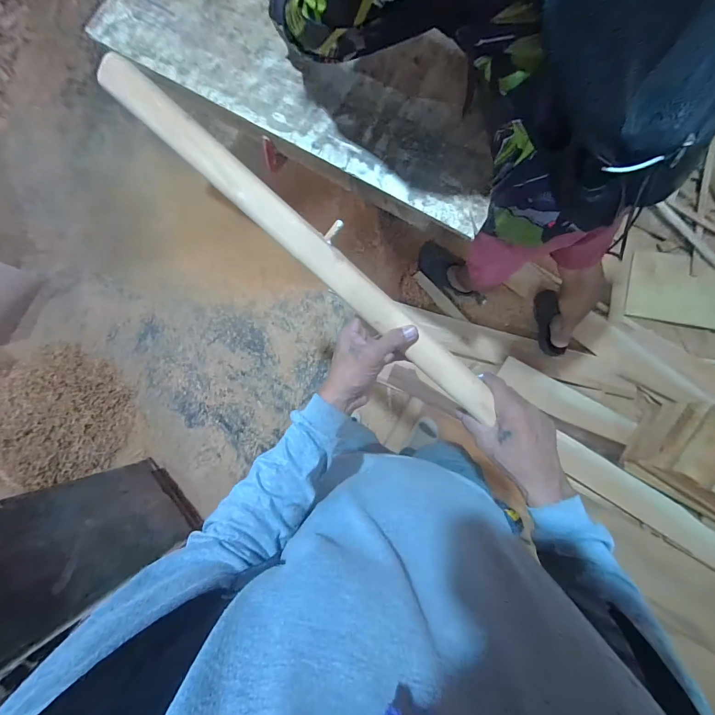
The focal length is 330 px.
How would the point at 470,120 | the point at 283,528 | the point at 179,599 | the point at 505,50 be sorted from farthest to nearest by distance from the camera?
the point at 470,120, the point at 505,50, the point at 283,528, the point at 179,599

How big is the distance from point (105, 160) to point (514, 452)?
2.037m

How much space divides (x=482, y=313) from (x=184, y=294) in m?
1.280

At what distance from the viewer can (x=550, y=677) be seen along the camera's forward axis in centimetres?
17.7

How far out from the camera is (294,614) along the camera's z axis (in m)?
0.184

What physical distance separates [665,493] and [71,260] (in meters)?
2.575

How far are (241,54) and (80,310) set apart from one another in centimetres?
135.9

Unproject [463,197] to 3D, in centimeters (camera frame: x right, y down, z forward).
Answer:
(20.9, -31.5, 64.4)

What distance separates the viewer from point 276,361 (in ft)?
4.646

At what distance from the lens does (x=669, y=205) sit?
1256 millimetres

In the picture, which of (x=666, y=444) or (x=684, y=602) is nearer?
(x=666, y=444)

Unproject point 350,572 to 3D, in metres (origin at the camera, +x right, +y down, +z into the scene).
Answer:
(-0.004, 0.141, 0.215)

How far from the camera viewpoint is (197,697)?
0.141 m

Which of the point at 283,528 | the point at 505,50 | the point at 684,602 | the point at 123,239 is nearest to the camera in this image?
the point at 283,528

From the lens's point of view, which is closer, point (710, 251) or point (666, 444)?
point (666, 444)

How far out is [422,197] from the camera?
0.655 m

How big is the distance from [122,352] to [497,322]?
5.359ft

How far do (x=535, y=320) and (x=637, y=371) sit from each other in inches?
16.44

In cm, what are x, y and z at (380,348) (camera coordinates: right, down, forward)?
(2.7, -1.0, 38.2)

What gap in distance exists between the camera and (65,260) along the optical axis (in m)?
1.506

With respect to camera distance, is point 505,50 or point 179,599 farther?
point 505,50

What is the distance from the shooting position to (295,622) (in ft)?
0.588

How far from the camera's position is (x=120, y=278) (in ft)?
4.949
